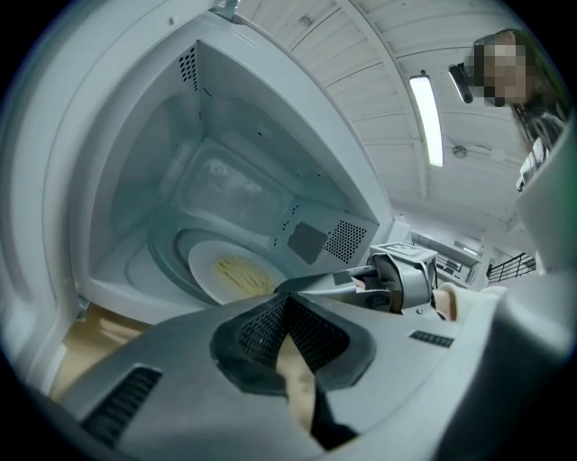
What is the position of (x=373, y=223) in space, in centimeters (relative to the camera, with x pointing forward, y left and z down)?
(20.6, -14.2, -0.8)

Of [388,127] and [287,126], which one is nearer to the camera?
[287,126]

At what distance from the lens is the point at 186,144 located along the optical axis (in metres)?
0.189

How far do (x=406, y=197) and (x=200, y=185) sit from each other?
3.984 meters

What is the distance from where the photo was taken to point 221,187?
0.296 metres

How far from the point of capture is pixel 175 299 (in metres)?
0.089

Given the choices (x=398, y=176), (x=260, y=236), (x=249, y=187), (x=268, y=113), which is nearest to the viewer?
(x=268, y=113)

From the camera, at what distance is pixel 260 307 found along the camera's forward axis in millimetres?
80

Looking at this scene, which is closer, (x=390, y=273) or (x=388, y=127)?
(x=390, y=273)

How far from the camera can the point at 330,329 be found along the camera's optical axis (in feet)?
0.203

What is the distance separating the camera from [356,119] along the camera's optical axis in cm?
172.0

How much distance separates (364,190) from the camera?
0.147 meters

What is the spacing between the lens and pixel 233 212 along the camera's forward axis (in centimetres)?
33.4

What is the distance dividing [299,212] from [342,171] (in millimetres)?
238

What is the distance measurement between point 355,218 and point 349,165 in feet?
0.452

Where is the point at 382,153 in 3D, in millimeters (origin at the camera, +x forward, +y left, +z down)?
(2058, -1764, -1411)

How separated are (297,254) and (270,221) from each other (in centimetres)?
13.6

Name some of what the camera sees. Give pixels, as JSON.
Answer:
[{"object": "turntable", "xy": [167, 252]}]
